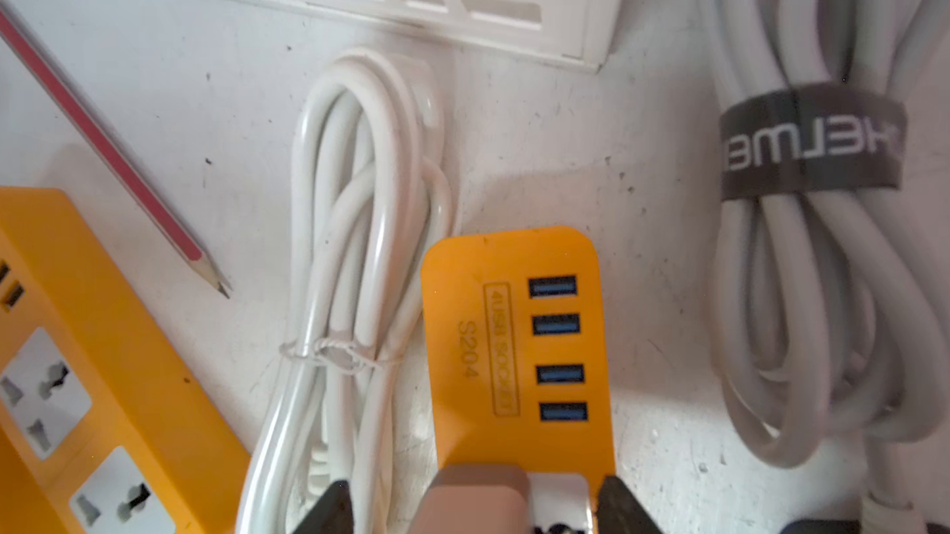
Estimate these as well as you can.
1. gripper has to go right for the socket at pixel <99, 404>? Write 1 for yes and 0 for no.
0
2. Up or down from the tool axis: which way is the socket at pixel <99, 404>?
down
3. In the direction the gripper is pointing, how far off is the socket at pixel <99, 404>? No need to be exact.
2 inches
